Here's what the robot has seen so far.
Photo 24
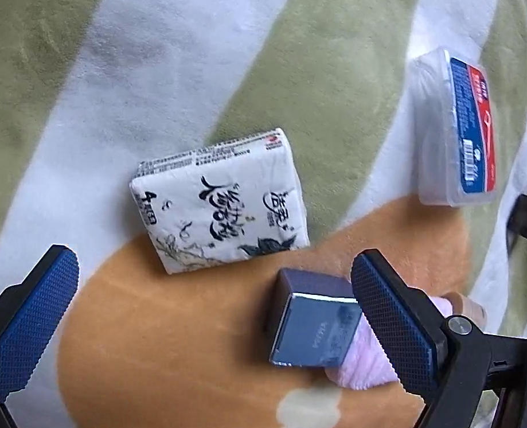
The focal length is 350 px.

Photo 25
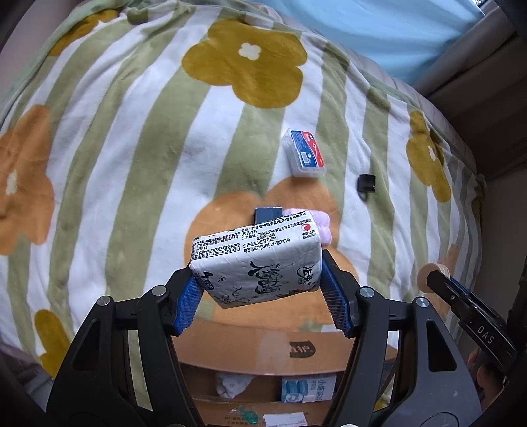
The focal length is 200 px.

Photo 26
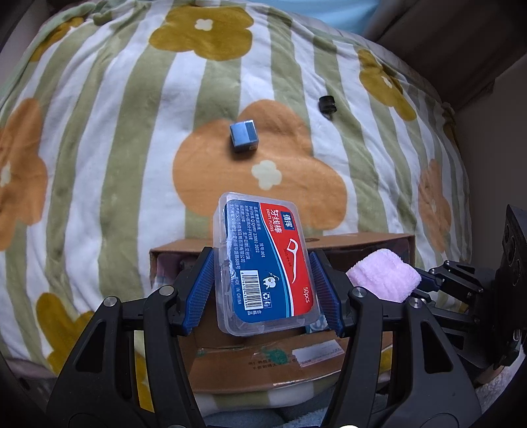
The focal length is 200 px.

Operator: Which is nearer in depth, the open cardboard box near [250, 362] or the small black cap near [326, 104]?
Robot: open cardboard box
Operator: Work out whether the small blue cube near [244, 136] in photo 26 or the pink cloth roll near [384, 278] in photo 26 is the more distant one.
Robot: small blue cube
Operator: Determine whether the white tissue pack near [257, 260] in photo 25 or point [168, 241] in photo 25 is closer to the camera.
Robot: white tissue pack near [257, 260] in photo 25
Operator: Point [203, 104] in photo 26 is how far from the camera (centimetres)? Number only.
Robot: 32
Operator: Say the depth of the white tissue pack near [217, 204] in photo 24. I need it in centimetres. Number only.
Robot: 13
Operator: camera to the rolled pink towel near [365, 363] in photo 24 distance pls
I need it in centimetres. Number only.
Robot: 17
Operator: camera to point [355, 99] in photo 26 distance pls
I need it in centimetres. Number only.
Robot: 44
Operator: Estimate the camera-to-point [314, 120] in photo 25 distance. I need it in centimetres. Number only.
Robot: 36
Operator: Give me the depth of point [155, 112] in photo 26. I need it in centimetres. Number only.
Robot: 29
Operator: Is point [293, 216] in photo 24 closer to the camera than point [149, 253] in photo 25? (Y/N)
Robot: Y
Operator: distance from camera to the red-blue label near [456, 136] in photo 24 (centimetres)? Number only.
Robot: 16
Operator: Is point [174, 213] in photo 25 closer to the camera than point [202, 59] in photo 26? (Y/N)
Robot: Y
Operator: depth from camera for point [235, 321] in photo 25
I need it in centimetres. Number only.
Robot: 26
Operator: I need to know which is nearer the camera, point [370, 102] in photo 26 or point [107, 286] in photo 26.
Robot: point [107, 286] in photo 26
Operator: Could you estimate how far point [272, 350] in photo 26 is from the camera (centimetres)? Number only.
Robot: 24
